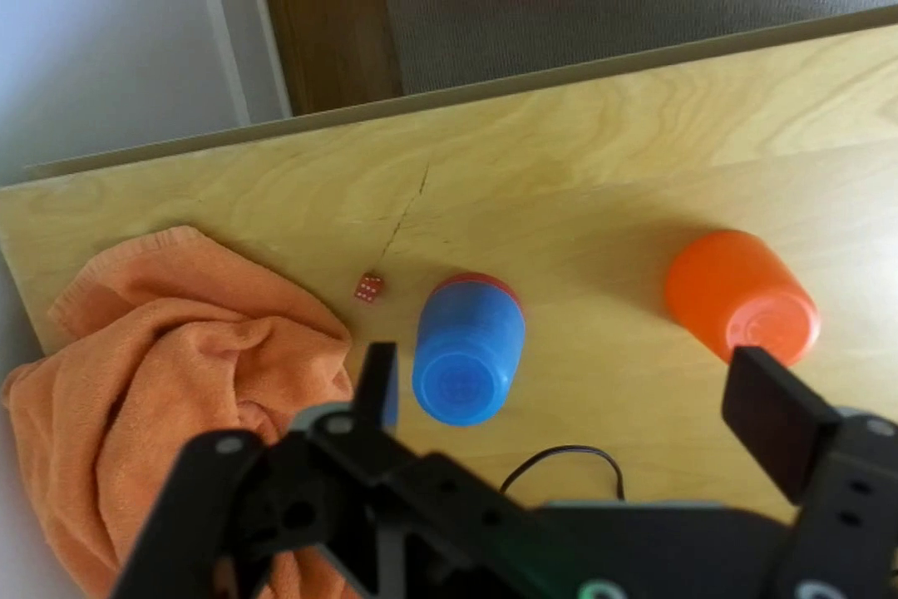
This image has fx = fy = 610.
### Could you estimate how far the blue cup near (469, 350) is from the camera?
Maybe 34.6 centimeters.

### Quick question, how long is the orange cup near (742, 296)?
10.2 centimeters.

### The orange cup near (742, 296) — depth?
33.4 centimeters or so.

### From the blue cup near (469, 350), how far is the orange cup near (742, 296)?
About 15.2 centimeters, straight-line.

